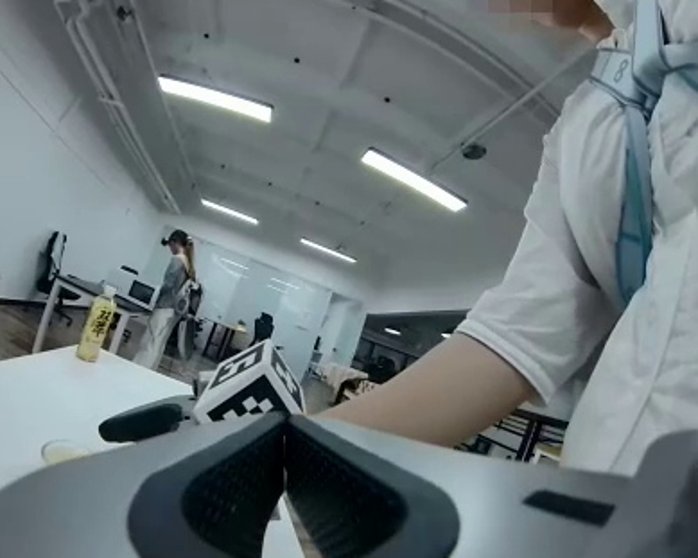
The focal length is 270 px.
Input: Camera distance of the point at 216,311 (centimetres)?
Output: 469.8 cm.
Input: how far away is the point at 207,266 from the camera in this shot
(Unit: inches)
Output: 188.1 in.
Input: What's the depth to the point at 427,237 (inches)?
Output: 196.7 in.
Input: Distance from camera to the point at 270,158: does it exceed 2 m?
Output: Yes.
